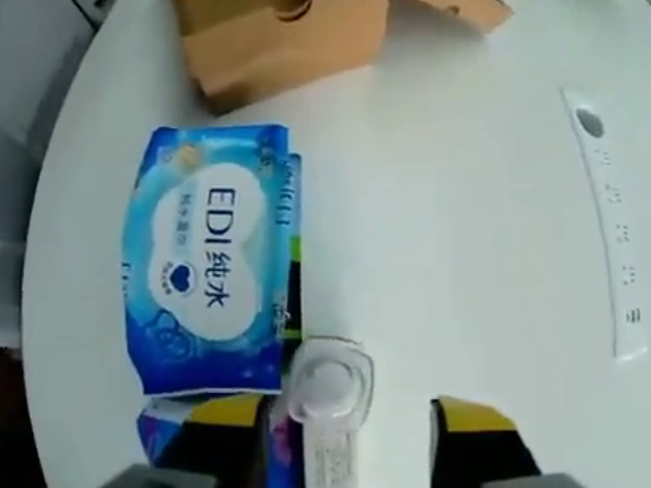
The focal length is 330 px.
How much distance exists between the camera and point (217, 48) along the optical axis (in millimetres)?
188

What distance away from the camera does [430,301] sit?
0.731 ft

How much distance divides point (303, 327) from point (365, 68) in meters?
0.23

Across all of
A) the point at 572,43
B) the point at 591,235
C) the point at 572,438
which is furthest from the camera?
the point at 572,43

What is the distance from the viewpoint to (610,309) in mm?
217

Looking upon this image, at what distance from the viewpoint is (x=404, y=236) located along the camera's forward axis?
0.23 meters

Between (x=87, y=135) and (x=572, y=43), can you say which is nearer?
(x=87, y=135)

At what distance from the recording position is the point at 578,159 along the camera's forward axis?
0.824ft

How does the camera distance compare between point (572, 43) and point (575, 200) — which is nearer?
point (575, 200)

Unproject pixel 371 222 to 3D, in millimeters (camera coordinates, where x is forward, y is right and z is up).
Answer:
(236, 33, 15)

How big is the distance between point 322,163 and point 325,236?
5.7cm

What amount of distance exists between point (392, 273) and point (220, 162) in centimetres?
13.8

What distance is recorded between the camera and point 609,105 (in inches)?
10.66

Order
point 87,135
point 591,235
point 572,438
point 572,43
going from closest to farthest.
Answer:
point 572,438, point 591,235, point 87,135, point 572,43

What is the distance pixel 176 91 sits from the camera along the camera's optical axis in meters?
0.27

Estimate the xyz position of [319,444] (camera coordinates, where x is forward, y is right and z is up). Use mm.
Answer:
(146, -5, -100)

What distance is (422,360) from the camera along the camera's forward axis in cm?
21.3

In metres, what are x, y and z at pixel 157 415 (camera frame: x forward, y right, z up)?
(0.158, -0.099, -0.099)

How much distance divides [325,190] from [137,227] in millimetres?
136

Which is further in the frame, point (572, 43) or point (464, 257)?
point (572, 43)

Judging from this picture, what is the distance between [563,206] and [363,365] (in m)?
0.25

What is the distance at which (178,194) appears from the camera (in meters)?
0.20

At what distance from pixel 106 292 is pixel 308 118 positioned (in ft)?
0.71
